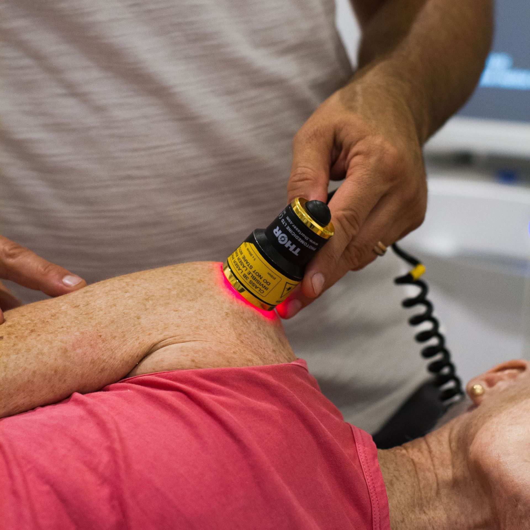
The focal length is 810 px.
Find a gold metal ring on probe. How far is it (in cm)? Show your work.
Position in the image: (310, 220)
Edges: (292, 202), (330, 237)
Apparent size = sqrt((330 - 292)^2 + (237 - 202)^2) = 52 px
Real size: about 3.3 cm
Distance from the camera = focal length * real size / apparent size = 810 * 3.3 / 52 = 51.4 cm
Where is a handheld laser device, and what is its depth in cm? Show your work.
Position in the image: (278, 253)
Edges: (240, 293), (325, 203)
Apparent size = sqrt((325 - 240)^2 + (293 - 203)^2) = 124 px
Real size: about 8.2 cm
Distance from the camera = focal length * real size / apparent size = 810 * 8.2 / 124 = 53.6 cm
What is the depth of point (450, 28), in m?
0.750
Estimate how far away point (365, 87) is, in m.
0.658
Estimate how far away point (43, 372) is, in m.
0.522
